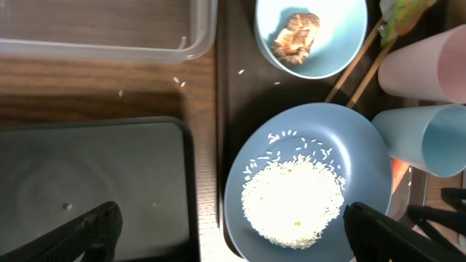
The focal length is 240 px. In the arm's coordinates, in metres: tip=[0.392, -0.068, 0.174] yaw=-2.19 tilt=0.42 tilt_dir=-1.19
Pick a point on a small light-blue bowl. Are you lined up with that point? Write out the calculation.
Small light-blue bowl: pixel (342, 14)
Going straight down, the gripper lands at: (196, 144)
Offset right in the image ≈ 0.157 m
Offset up in the image ≈ 0.146 m
Image right, in the arm's axes = (cos(yaw), sin(yaw)) = (cos(-2.19), sin(-2.19)) = (-0.580, -0.814)
Image up, in the arm's axes = (-sin(yaw), cos(yaw)) = (0.814, -0.580)
Move = offset right · image right + offset up · image up = 0.157 · (-0.580, -0.814) + 0.146 · (0.814, -0.580) = (0.028, -0.212) m
New position = tip + move = (0.392, -0.068) + (0.028, -0.212) = (0.420, -0.280) m
Distance to move = √(0.028² + (-0.212)²) = 0.214 m
Lined up (within 0.02 m)? 0.214 ≥ 0.02, so no
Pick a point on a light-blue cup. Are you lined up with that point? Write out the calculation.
Light-blue cup: pixel (423, 131)
Going straight down, the gripper lands at: (196, 144)
Offset right in the image ≈ 0.215 m
Offset up in the image ≈ 0.021 m
Image right, in the arm's axes = (cos(yaw), sin(yaw)) = (cos(-2.19), sin(-2.19)) = (-0.580, -0.814)
Image up, in the arm's axes = (-sin(yaw), cos(yaw)) = (0.814, -0.580)
Move = offset right · image right + offset up · image up = 0.215 · (-0.580, -0.814) + 0.021 · (0.814, -0.580) = (-0.108, -0.187) m
New position = tip + move = (0.392, -0.068) + (-0.108, -0.187) = (0.284, -0.255) m
Distance to move = √((-0.108)² + (-0.187)²) = 0.216 m
Lined up (within 0.02 m)? 0.216 ≥ 0.02, so no
